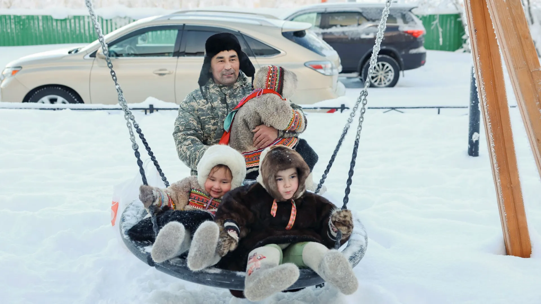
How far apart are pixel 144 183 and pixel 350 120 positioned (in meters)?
1.15

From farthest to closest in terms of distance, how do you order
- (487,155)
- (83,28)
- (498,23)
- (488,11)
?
1. (83,28)
2. (487,155)
3. (488,11)
4. (498,23)

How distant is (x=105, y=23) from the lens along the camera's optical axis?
63.1ft

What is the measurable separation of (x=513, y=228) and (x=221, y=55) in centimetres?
187

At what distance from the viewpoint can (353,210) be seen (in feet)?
11.9

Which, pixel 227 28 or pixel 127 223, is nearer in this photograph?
pixel 127 223

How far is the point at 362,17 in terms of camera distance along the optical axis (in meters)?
10.1

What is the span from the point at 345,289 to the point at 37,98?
5.82 metres

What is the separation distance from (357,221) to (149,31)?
476 centimetres

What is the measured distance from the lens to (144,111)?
6.37 metres

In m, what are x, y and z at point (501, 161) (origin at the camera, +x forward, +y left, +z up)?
(2.76, -1.25, -0.05)

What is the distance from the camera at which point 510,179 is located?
108 inches

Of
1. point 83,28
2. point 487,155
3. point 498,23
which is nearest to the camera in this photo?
point 498,23

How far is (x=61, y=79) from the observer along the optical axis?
21.1 ft

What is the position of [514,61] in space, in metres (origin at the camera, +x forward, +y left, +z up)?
(2.19, -1.05, 0.39)

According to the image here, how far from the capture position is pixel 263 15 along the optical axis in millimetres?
7227

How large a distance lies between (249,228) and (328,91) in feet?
14.9

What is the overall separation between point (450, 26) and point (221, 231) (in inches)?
740

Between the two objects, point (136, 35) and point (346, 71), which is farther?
point (346, 71)

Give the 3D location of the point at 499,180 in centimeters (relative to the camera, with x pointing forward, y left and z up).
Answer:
(277, -124, -15)

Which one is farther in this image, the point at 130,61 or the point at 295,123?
the point at 130,61

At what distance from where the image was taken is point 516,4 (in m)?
2.18

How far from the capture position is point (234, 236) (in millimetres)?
2047
